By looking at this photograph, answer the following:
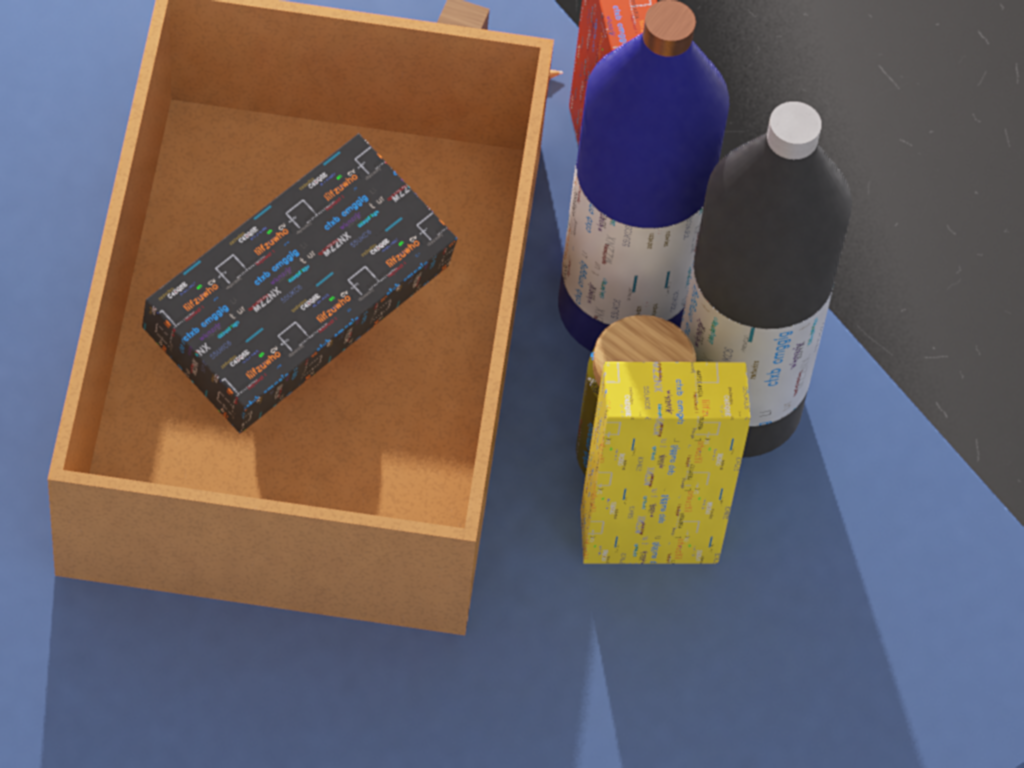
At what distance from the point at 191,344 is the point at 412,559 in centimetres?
19.1

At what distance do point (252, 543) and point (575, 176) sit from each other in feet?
1.017

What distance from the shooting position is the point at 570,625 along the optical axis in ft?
8.002

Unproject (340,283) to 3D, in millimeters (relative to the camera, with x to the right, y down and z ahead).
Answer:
(-107, -62, 2414)

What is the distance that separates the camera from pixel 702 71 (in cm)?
233.7

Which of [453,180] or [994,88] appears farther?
[994,88]

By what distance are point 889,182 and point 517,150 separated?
3.729ft

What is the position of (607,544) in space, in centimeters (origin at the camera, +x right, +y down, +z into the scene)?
(6.0, 10.1, 244.2)

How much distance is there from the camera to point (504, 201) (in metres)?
2.602

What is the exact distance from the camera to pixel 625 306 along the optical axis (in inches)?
98.02

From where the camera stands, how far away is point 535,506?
248.3 centimetres

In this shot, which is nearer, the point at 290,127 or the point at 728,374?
the point at 728,374

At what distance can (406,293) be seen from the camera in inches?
96.56

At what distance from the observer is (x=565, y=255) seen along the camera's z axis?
2.509 metres

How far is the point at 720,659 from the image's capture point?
2.433 meters

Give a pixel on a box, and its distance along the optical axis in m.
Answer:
(298, 283), 2.410 m

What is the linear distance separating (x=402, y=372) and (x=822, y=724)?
1.185ft

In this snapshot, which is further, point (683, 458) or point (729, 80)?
point (729, 80)
